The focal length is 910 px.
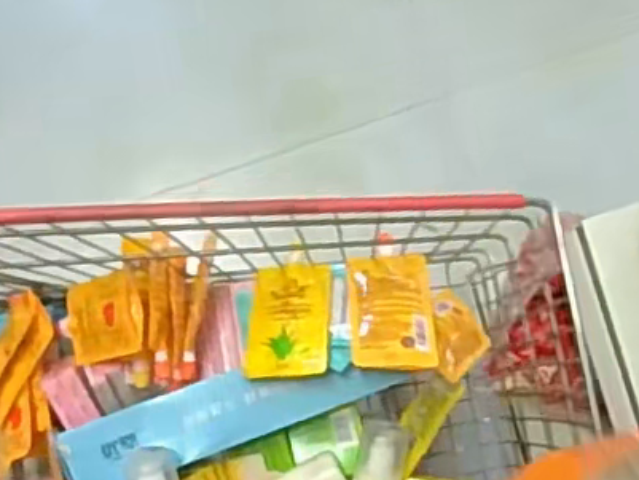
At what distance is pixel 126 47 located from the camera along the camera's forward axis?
1.40m

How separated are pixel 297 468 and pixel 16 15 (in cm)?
94.0

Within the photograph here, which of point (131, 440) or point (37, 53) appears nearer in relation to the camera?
point (131, 440)

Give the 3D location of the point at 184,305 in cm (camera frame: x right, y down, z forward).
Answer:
(-12.2, 5.9, 81.8)

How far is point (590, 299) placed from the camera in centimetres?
94.4

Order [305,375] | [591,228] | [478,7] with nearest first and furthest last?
[305,375] → [591,228] → [478,7]

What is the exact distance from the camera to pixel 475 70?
1413 mm

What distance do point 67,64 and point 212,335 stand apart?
718 mm

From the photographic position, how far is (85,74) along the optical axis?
4.601 ft

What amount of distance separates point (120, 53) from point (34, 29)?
0.479 ft

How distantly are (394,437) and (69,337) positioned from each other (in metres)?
0.32

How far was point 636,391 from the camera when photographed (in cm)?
92.5

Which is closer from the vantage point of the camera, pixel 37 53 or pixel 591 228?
pixel 591 228

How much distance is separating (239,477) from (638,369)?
16.71 inches

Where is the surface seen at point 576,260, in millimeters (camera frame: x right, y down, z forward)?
(268, 22, 955)

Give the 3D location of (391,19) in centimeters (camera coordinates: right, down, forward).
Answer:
(10.8, -33.0, 141.6)

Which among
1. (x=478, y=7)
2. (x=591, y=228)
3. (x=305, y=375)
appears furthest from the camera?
(x=478, y=7)

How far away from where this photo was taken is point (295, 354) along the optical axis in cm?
77.1

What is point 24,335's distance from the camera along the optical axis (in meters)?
0.79

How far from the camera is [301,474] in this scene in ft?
2.68

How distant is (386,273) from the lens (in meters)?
0.81

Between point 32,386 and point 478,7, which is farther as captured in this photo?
point 478,7

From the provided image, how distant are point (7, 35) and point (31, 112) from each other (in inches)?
5.36
